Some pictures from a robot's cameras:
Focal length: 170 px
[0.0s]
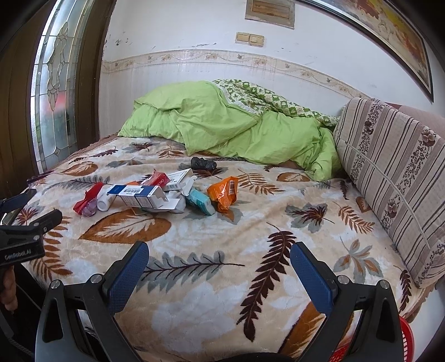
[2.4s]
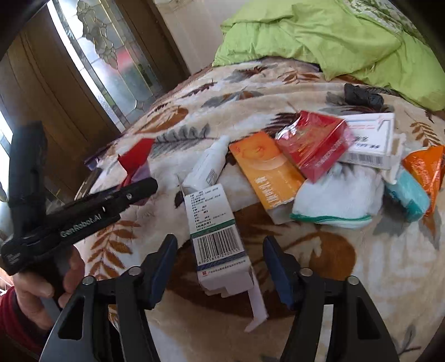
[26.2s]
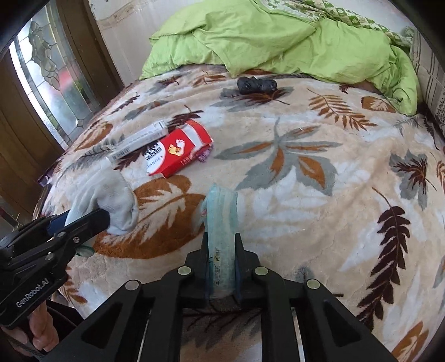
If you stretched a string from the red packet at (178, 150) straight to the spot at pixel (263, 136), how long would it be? About 0.121 meters, straight-line.
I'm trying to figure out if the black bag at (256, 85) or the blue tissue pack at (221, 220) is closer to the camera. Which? It looks like the blue tissue pack is nearer.
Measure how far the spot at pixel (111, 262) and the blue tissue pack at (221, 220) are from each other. Roughly 0.146 meters in a straight line.
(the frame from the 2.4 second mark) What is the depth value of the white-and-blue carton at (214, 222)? It's about 0.115 meters away.
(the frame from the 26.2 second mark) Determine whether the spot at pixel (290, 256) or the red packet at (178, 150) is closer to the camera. Closer: the spot at pixel (290, 256)
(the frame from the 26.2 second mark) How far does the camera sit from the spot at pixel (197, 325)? It's 0.110 meters away.
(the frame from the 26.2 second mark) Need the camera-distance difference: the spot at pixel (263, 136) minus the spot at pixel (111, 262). About 0.079 meters further away.
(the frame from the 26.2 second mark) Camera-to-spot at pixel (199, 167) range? Somewhere near 0.218 meters.
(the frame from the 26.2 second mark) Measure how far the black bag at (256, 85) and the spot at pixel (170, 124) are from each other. Around 0.193 meters.
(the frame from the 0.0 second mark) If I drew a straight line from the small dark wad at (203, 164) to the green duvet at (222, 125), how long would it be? I'd say 0.234 meters.
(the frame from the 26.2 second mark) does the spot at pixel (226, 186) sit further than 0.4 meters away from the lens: nope
